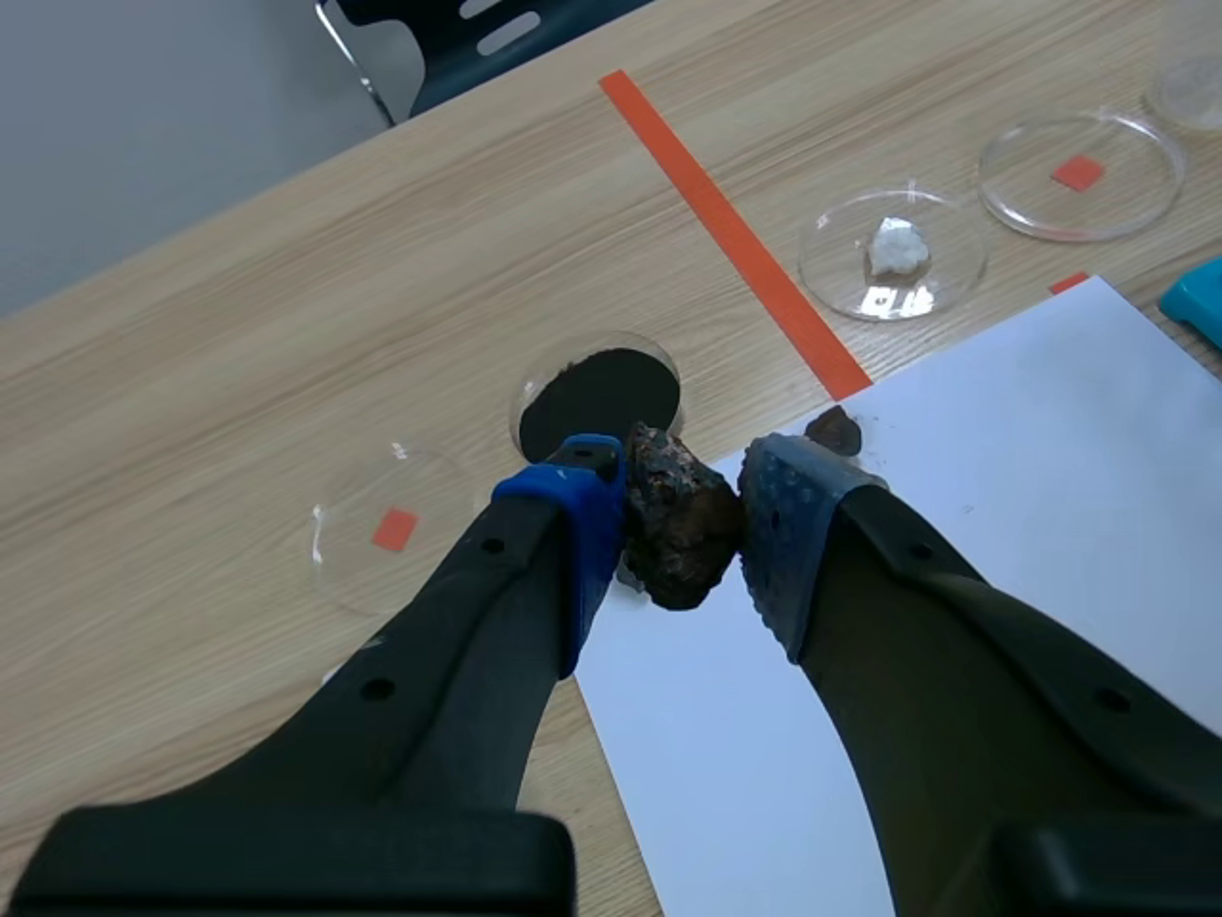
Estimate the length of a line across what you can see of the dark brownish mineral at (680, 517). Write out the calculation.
Physical size ≈ 2.2 cm
Endpoints: (627, 515), (745, 520)
Size in pixels = √((745 - 627)² + (520 - 515)²) = 118 px
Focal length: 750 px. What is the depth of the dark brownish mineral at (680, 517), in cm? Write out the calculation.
Depth = focal length · physical size / size in pixels = 750 · 2.2 / 118 = 14.0 cm
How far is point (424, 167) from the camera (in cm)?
51.7
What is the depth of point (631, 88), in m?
0.506
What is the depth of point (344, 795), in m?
0.064
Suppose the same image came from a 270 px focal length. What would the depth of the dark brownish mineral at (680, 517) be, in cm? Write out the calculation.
Depth = focal length · physical size / size in pixels = 270 · 2.2 / 118 = 5.0 cm
